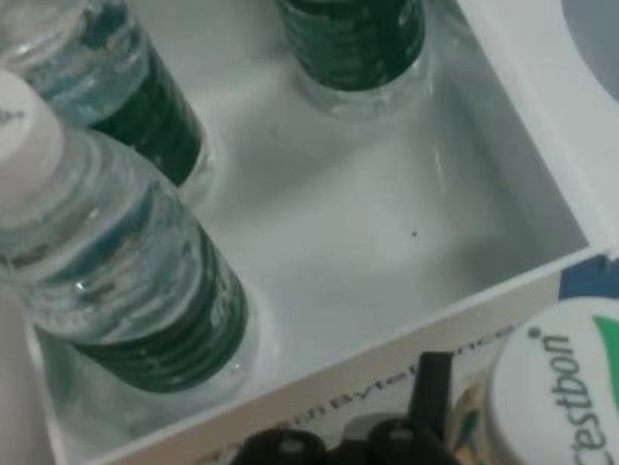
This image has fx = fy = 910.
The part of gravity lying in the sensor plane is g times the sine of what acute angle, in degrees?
Around 28°.
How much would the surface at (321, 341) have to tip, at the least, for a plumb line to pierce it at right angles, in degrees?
Around 0°.
